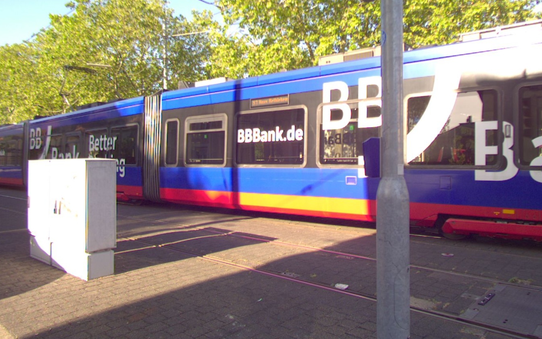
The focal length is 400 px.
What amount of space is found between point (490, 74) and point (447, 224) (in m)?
2.44

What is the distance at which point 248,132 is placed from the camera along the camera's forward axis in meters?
9.09

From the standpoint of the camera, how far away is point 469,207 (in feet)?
20.8

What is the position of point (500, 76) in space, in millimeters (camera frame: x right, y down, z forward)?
(3545, -1400, 6063)

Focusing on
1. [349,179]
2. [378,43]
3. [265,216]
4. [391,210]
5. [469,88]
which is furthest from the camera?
[265,216]

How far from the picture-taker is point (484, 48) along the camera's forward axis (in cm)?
620

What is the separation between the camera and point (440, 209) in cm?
661

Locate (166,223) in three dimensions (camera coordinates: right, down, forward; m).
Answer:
(-2.38, 1.20, 9.37)

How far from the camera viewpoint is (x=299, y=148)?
36.4 ft

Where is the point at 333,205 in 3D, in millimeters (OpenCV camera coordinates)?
(1219, 678, 7841)

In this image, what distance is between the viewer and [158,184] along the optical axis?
37.6 feet

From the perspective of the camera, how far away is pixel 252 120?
9.10 metres

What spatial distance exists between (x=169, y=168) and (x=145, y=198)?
1576 mm

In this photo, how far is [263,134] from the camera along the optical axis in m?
8.90

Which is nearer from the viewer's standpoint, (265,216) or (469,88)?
(469,88)

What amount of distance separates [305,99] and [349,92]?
41.5 inches

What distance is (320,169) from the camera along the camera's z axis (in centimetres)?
797

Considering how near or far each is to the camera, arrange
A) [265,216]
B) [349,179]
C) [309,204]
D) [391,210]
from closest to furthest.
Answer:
[391,210]
[349,179]
[309,204]
[265,216]

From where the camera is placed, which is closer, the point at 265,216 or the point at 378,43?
the point at 378,43

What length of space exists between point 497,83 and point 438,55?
1050 millimetres

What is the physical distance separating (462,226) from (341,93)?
316 centimetres

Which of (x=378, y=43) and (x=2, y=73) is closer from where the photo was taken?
(x=378, y=43)

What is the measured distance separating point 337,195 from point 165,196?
17.7ft
